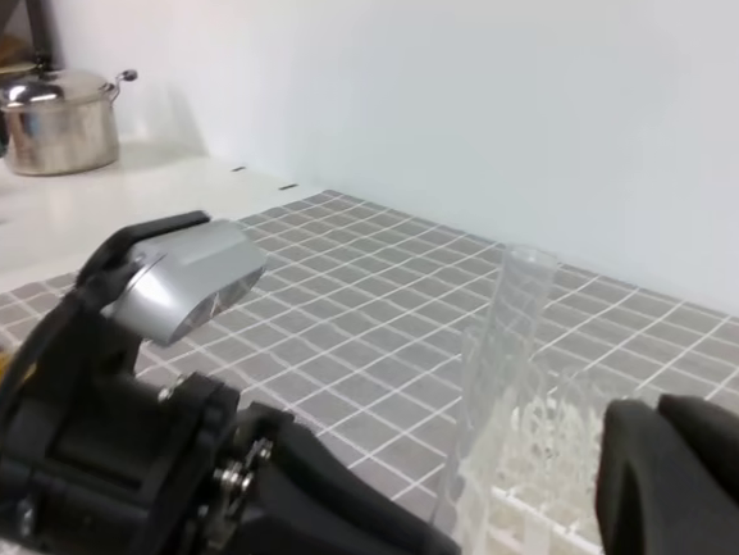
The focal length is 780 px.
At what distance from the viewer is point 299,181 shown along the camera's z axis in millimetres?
1215

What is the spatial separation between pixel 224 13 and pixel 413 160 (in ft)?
1.404

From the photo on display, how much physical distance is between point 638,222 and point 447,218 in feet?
0.866

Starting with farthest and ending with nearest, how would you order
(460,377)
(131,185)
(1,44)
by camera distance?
1. (1,44)
2. (131,185)
3. (460,377)

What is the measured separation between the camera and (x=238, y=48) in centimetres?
122.2

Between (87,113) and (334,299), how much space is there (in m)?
0.718

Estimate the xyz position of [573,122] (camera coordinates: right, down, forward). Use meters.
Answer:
(0.215, -0.164, 0.836)

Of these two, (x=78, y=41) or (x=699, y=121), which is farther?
(x=78, y=41)

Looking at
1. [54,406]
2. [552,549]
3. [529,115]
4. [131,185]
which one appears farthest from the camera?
[131,185]

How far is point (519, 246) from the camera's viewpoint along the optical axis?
3.024ft

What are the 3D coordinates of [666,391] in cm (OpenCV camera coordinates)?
(24.8, 9.5, 65.6)

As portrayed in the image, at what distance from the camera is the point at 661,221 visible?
800 millimetres

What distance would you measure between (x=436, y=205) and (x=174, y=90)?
2.056 ft

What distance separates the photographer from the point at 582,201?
859mm

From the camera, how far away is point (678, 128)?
75.5cm

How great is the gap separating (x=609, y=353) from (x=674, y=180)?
192mm

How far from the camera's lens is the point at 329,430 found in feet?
1.992

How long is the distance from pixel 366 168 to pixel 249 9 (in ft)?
1.023

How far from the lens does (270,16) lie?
1142mm

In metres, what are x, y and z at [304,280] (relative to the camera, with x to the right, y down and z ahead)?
(-0.073, 0.003, 0.869)

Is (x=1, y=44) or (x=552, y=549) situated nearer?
(x=552, y=549)

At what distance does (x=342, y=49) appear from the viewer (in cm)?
105.4

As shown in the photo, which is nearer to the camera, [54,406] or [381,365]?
[54,406]
